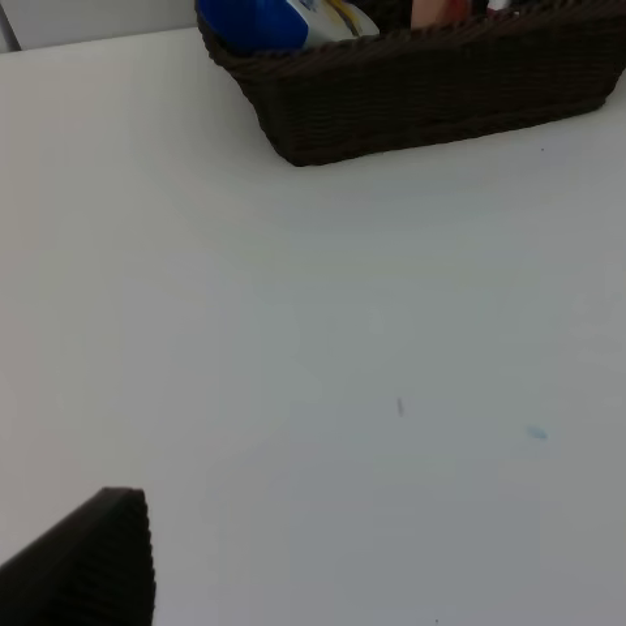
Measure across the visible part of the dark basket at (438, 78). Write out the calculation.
Actual size ≈ 24.9 cm
Opposite edges: (240, 87), (622, 71)
Size in the image = √((622 − 240)² + (87 − 71)²) = 382 px
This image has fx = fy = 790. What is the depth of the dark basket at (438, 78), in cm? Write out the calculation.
Depth = focal length × actual size / size in the image = 790 × 24.9 / 382 = 51.5 cm
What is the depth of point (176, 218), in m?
0.51
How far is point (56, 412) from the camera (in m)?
0.43
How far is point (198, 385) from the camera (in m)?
0.43
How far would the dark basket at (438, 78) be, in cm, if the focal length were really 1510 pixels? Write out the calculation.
Depth = focal length × actual size / size in the image = 1510 × 24.9 / 382 = 98.4 cm
